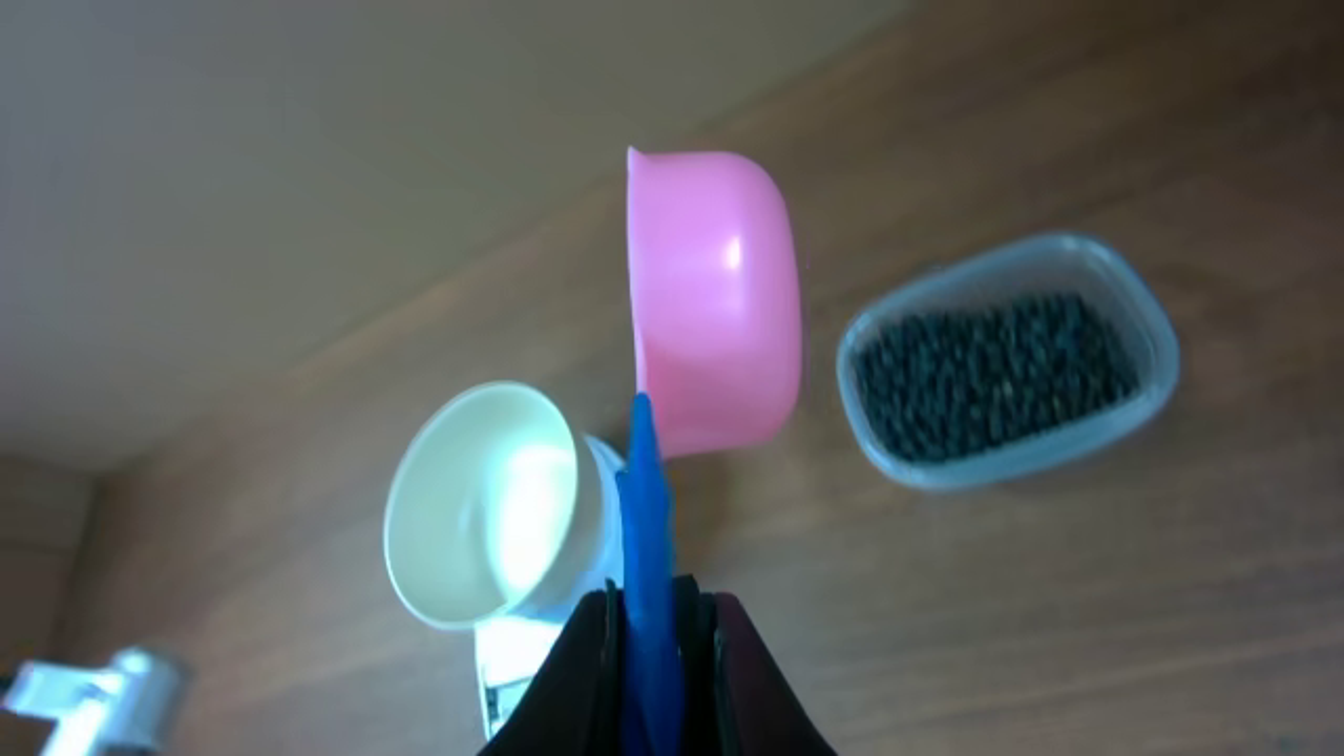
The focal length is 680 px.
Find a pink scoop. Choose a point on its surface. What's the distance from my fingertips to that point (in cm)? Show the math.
Where the fingertips would meet: at (663, 627), depth ~ 9.5 cm
Pink scoop: at (706, 217), depth ~ 13.5 cm
Forward = object depth - fingertip depth = 13.5 - 9.5 = 4.0 cm
Right of the fingertips ~ 0.8 cm
Down from the fingertips ~ -6.6 cm
Distance = sqrt(forward**2 + right**2 + down**2) = sqrt(4.0**2 + 0.8**2 + (-6.6)**2) = 7.8 cm
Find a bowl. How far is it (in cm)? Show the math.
Location: (1042, 263)
Edges: (968, 261), (1045, 468)
Span in the image = sqrt((1045 - 968)**2 + (468 - 261)**2) = 221 px
Real span ~ 12.4 cm
Distance = focal length * real span / span in the image = 680 * 12.4 / 221 = 38.2 cm
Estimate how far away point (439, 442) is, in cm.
51.1
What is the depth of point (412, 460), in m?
0.51
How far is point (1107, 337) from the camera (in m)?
0.38
